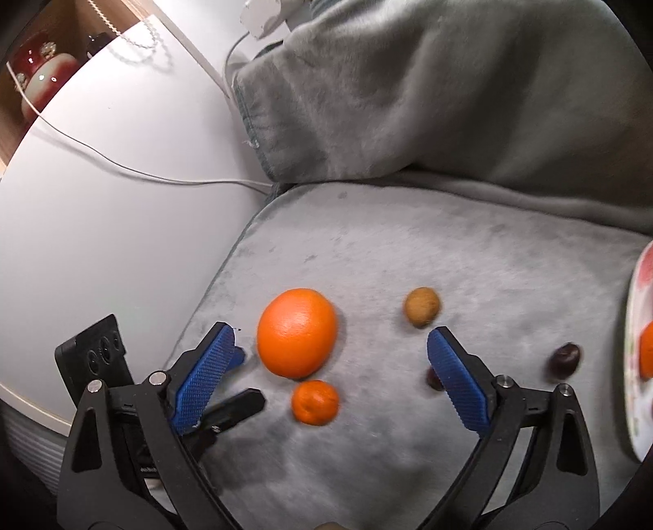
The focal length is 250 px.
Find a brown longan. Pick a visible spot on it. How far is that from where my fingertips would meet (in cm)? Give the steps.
Where the fingertips would meet: at (330, 327), depth: about 12.9 cm
Brown longan: at (423, 312), depth: about 16.4 cm
Forward = object depth - fingertip depth = 16.4 - 12.9 = 3.5 cm
Right of the fingertips: about 6.5 cm
Down from the fingertips: about 0.2 cm
Straight-line distance = sqrt(forward^2 + right^2 + down^2) = sqrt(3.5^2 + 6.5^2 + 0.2^2) = 7.4 cm
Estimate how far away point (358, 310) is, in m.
0.212
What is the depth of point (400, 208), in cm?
24.8
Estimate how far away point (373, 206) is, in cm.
26.8
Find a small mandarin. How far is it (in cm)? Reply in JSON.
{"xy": [315, 403], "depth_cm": 15.7}
